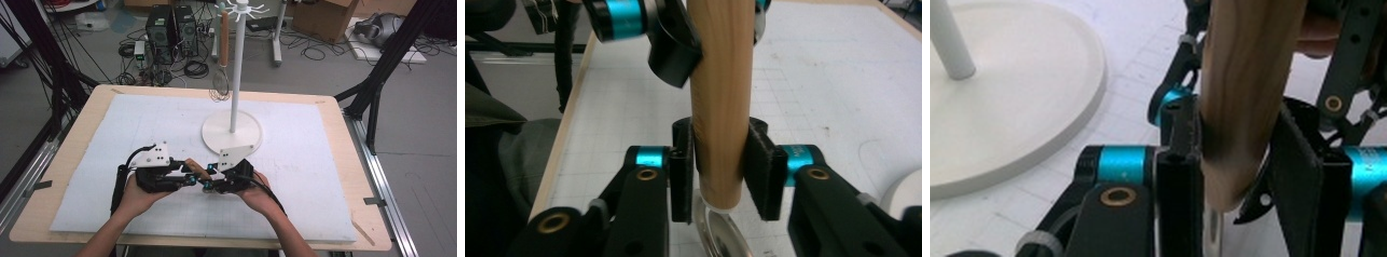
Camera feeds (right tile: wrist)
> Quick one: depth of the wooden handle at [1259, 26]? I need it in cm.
Maybe 7.0 centimeters.
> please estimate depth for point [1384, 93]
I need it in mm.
About 135 millimeters from the camera.
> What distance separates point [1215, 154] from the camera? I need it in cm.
Maybe 10.5 centimeters.
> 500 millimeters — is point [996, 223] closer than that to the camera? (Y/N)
Y
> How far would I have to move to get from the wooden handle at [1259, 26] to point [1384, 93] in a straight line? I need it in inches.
approx 3.5 inches
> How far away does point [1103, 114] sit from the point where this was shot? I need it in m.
Around 0.302 meters.
